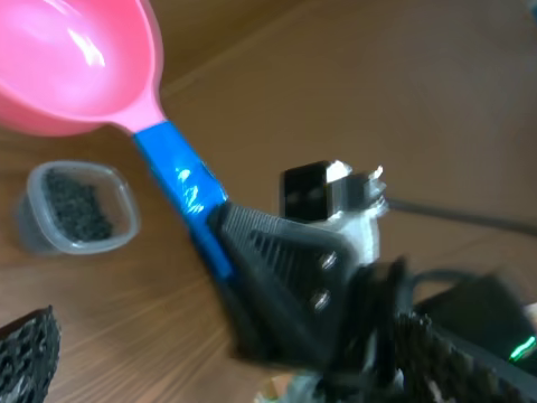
Centering the tool tip on the pink scoop seen at 48,63 calls for a sideways translation of 7.0cm left.
Depth-wise, along the approach, the pink scoop seen at 48,63 lies in front of the fingers by 7.6cm.
